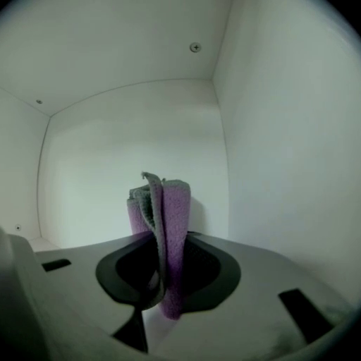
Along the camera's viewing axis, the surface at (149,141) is 14 centimeters out.
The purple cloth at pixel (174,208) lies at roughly 9 centimeters from the camera.
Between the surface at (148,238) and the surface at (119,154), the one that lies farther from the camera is the surface at (119,154).
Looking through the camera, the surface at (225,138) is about 14 centimeters away.
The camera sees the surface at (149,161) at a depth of 14 centimeters.
